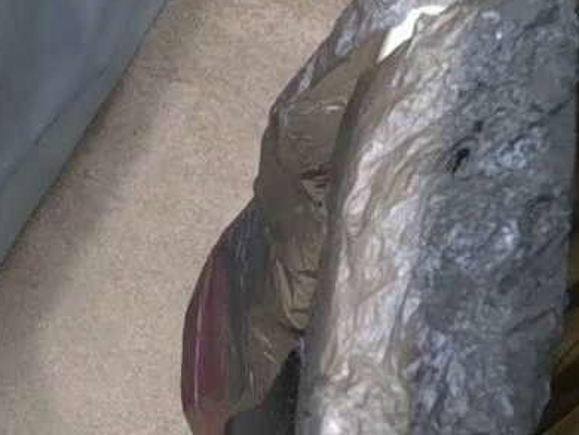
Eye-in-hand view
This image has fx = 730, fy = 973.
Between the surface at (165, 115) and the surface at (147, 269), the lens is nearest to the surface at (147, 269).
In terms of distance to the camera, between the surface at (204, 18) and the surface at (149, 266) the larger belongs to the surface at (204, 18).
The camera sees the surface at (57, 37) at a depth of 67.9cm.
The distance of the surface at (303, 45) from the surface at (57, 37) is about 39.1cm.
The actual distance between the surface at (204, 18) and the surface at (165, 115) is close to 17.9cm.
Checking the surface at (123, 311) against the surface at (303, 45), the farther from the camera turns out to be the surface at (303, 45).
